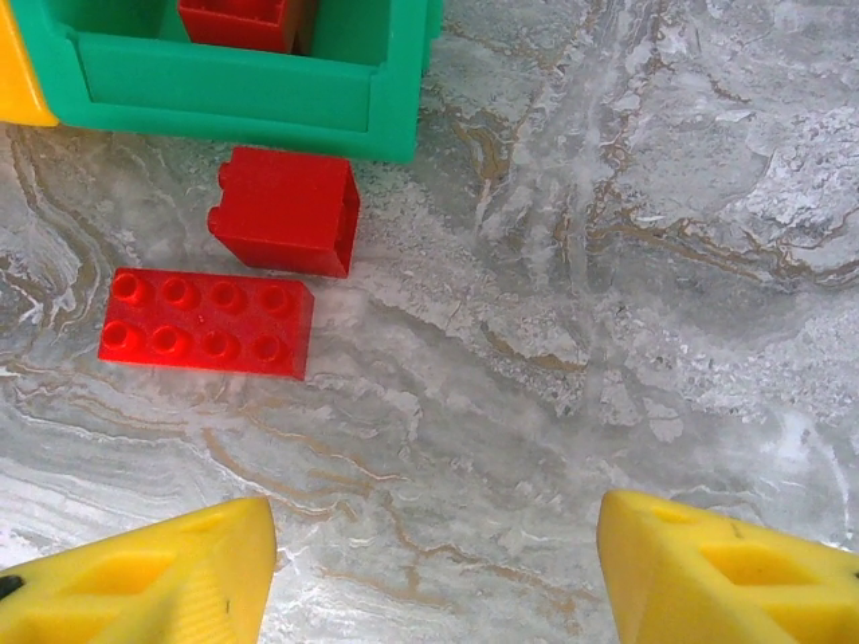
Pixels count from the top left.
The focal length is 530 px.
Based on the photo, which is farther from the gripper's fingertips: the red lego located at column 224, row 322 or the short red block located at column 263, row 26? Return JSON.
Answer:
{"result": "short red block"}
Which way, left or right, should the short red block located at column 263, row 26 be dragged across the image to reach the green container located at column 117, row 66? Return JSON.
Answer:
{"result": "left"}
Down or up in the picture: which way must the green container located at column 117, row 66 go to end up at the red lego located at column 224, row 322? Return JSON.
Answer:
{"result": "down"}
